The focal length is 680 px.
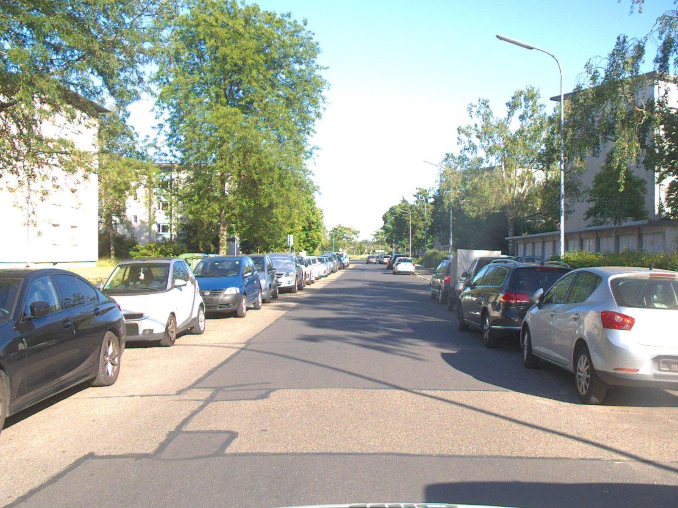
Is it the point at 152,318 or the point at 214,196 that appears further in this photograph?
the point at 214,196

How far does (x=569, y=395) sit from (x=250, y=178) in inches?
2121

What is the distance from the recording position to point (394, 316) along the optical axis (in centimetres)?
1741

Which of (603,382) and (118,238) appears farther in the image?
(118,238)

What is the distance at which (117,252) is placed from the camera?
72.3 meters

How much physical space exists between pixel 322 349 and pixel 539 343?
360 cm

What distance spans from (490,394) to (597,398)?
114 centimetres

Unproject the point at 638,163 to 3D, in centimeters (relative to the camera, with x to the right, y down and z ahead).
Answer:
(988, -286, 2214)

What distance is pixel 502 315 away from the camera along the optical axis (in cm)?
1127

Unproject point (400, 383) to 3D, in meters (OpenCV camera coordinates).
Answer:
(0.74, 1.49, 8.22)

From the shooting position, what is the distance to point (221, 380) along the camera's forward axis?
345 inches

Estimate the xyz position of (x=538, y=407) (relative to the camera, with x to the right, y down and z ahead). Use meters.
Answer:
(2.05, 1.51, 6.99)

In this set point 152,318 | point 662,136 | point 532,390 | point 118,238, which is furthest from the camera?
point 118,238

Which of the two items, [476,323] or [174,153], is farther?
[174,153]

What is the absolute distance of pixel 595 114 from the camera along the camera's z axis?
2118 centimetres

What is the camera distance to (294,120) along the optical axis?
5805 centimetres

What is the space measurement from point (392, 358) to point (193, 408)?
3803mm

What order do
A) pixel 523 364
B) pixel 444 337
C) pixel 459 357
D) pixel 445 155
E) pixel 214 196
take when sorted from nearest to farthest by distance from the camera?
pixel 523 364, pixel 459 357, pixel 444 337, pixel 214 196, pixel 445 155

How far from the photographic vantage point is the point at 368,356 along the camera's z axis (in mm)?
10342

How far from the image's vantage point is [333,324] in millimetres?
15202

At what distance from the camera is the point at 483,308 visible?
12.6 metres

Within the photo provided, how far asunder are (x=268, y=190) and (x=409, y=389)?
44.9m

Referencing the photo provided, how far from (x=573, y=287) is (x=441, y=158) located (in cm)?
5397
